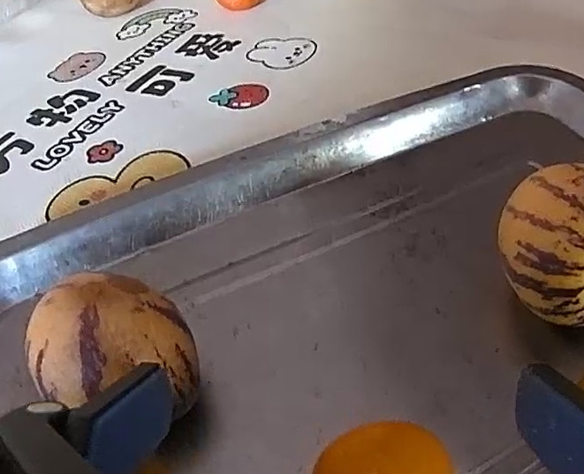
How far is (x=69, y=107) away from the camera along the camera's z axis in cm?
36.0

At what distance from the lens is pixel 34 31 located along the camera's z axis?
451 millimetres

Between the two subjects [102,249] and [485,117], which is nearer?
[102,249]

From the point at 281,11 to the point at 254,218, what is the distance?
8.80 inches

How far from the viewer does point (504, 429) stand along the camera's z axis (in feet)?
0.602

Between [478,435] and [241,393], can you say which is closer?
[478,435]

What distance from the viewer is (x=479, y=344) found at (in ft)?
0.679

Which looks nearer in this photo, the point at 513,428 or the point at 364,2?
the point at 513,428

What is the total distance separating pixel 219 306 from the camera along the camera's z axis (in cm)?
22.9

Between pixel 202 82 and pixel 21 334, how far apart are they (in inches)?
7.49

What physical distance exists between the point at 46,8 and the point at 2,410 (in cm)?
38.6

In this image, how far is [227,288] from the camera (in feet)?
0.771

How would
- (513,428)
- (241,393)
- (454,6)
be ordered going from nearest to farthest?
(513,428), (241,393), (454,6)

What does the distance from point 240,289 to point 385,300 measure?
0.051 m

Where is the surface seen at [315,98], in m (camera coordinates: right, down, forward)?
(0.012, -0.073, 0.339)

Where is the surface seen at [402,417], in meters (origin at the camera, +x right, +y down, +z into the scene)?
(0.033, 0.055, 0.192)

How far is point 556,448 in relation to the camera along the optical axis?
0.111 meters

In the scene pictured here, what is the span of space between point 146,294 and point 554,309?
12.1cm

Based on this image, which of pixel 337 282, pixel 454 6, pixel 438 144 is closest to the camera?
pixel 337 282

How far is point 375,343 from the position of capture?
8.35 inches

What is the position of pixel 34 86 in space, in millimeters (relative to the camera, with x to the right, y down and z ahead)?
(-164, -94, 385)

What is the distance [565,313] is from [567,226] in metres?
0.028

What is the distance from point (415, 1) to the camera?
42.2 centimetres
